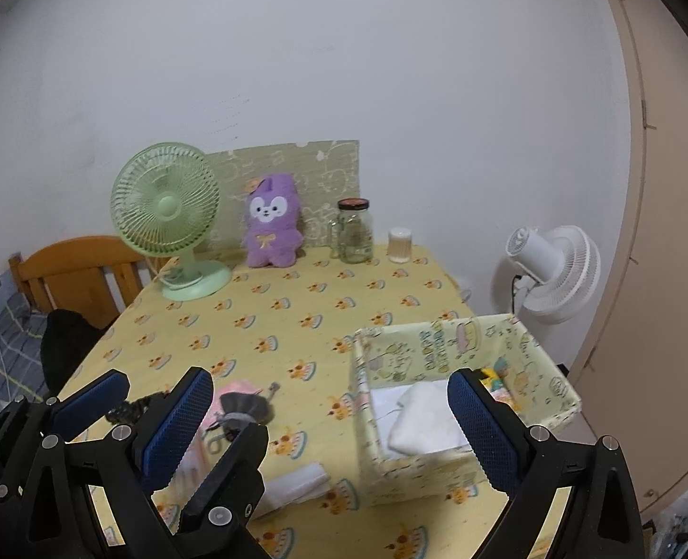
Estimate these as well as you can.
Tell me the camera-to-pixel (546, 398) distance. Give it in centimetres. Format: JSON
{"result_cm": 22.1}
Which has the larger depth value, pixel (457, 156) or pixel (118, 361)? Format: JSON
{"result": "pixel (457, 156)"}
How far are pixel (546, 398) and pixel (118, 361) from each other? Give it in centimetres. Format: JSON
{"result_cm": 60.4}
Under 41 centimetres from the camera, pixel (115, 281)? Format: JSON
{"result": false}
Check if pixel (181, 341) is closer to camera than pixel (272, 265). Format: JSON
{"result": true}
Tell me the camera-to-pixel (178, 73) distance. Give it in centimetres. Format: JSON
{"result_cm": 52.6}
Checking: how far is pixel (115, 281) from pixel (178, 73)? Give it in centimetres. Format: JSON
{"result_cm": 67.8}
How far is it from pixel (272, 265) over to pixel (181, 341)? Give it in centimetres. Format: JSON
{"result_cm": 30.8}
